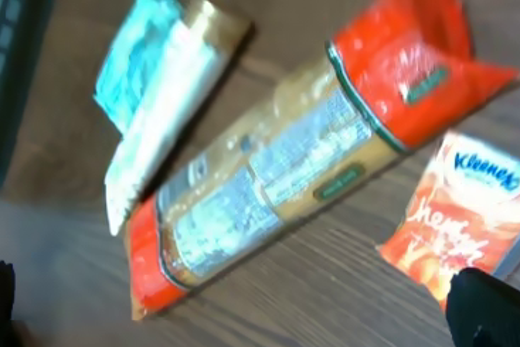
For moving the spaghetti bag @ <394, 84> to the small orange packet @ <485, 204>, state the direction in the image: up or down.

Down.

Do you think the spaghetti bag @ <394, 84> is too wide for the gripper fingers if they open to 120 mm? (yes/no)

No.

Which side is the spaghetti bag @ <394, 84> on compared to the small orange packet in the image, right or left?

Left.

